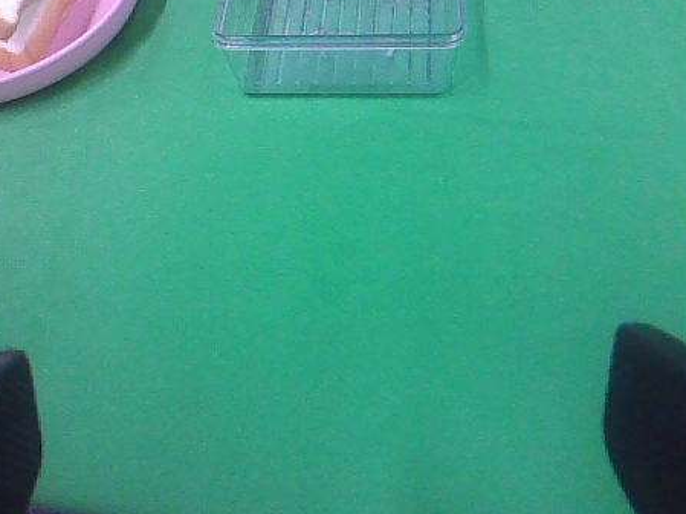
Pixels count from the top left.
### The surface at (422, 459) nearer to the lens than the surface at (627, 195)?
yep

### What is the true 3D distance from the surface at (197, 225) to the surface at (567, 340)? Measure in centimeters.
Around 18.4 centimeters.

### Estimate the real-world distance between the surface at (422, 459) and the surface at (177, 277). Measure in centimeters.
Best guess: 14.3 centimeters.

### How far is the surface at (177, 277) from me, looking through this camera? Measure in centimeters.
Somewhere near 37.3 centimeters.

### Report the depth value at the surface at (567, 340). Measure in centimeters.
Depth: 34.5 centimeters.

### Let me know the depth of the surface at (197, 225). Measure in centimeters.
Approximately 38.7 centimeters.

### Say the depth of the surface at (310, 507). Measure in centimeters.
About 31.8 centimeters from the camera.

